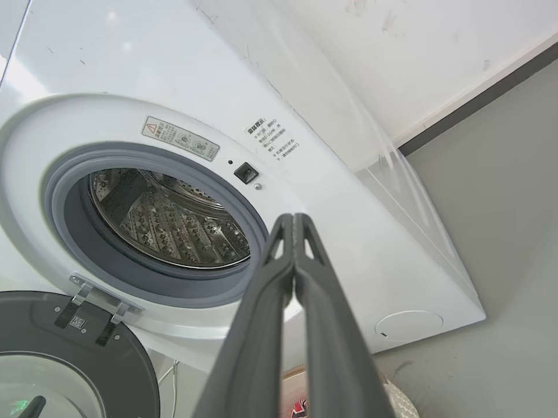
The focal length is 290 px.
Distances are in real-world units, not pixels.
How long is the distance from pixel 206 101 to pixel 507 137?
2.486 feet

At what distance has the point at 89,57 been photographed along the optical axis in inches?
10.14

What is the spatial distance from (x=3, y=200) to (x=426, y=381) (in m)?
0.744

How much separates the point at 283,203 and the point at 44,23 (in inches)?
11.34

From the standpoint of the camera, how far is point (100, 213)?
542 millimetres

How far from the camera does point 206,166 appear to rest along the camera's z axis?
1.126ft

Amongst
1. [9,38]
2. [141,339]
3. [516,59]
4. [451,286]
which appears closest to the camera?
[9,38]

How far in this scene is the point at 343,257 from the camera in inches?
15.44

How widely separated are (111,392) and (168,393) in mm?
738

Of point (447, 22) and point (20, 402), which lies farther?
point (447, 22)

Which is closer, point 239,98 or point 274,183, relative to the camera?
point 239,98

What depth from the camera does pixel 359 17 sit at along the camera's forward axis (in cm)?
69.9

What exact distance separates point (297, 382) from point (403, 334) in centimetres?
22.0

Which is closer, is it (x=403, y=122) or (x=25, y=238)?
(x=25, y=238)

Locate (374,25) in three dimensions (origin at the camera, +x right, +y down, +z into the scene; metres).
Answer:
(0.243, -0.468, 0.706)

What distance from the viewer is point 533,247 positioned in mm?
492

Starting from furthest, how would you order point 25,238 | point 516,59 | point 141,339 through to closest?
point 516,59, point 141,339, point 25,238

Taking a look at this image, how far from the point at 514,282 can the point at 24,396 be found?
0.839 m

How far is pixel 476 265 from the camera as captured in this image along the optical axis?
555 millimetres

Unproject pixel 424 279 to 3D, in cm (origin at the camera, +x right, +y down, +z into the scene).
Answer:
(21.2, 10.3, 41.0)

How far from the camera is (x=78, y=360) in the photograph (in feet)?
1.608

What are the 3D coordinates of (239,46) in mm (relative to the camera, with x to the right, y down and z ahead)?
(-35, -142, 248)

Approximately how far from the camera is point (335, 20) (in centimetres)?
70.8
